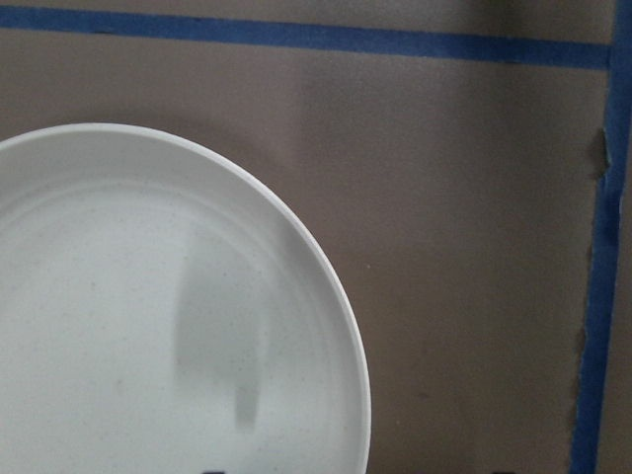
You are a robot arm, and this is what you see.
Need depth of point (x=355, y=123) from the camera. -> around 18.5 centimeters
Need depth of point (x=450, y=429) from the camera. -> around 18.1 centimeters
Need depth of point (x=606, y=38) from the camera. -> around 17.6 centimeters
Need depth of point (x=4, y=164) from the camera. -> around 17.2 centimeters
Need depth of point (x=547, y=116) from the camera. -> around 17.8 centimeters
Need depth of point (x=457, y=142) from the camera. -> around 18.1 centimeters
